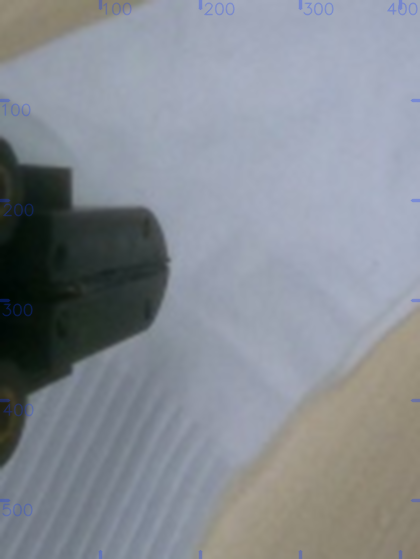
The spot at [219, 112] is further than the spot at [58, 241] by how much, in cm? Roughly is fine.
Seen from the camera, the spot at [219, 112] lies further off than the spot at [58, 241] by about 7 centimetres.

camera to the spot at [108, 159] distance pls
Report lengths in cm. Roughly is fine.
Along the camera's viewing axis, the spot at [108, 159] is 14 centimetres out.

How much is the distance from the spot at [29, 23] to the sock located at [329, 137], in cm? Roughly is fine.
The Euclidean distance from the spot at [29, 23] to the sock located at [329, 137] measures 7 centimetres.

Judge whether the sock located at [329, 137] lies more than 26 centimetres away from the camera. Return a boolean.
false

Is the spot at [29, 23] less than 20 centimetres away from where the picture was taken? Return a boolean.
true

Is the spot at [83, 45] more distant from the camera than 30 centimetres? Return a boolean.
false

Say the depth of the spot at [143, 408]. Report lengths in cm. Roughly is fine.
The distance from the camera to the spot at [143, 408] comes out to 13 centimetres.

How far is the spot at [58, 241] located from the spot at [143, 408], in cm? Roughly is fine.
The direct distance between the spot at [58, 241] and the spot at [143, 408] works out to 6 centimetres.

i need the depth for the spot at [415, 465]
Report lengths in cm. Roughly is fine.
Looking through the camera, the spot at [415, 465] is about 14 centimetres away.

